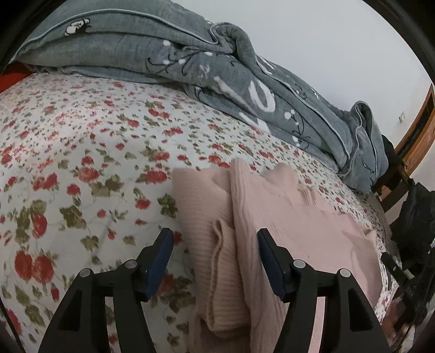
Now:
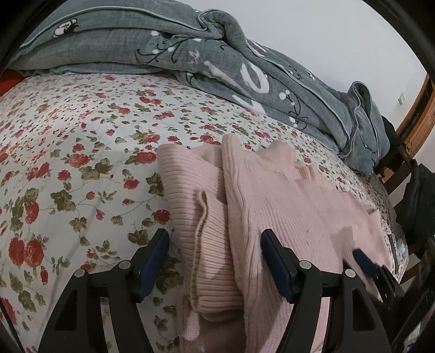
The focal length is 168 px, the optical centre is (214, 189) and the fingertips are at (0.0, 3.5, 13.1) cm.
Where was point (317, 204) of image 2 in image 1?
[318, 228]
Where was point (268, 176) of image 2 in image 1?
[273, 200]
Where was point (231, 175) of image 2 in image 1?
[239, 199]
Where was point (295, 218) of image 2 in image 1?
[298, 243]
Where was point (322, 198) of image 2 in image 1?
[320, 221]
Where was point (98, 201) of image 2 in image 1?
[110, 219]
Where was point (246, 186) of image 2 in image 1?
[253, 211]
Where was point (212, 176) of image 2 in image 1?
[222, 201]
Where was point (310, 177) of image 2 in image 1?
[311, 200]
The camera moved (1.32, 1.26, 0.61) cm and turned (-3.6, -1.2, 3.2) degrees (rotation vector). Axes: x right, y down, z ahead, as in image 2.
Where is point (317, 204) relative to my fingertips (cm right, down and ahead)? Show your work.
Same point in image 1: (318, 228)
Lens distortion: too large to triangulate
Estimated depth ≈ 19.6 cm
Right of the camera ≈ 13.9 cm
Down from the camera ≈ 2.1 cm
From the fingertips = (right, down, depth) − fingertips = (13.9, 2.1, 19.6) − (0.0, 3.5, 13.1) = (13.9, -1.4, 6.5) cm
Between the fingers? no
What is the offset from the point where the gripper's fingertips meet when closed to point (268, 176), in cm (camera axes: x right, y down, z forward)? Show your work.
Same point in image 1: (273, 200)
Lens distortion: too large to triangulate
Estimated depth ≈ 17.7 cm
Right of the camera ≈ 5.9 cm
Down from the camera ≈ -1.4 cm
From the fingertips = (right, down, depth) − fingertips = (5.9, -1.4, 17.7) − (0.0, 3.5, 13.1) = (5.9, -4.9, 4.6) cm
Between the fingers? no
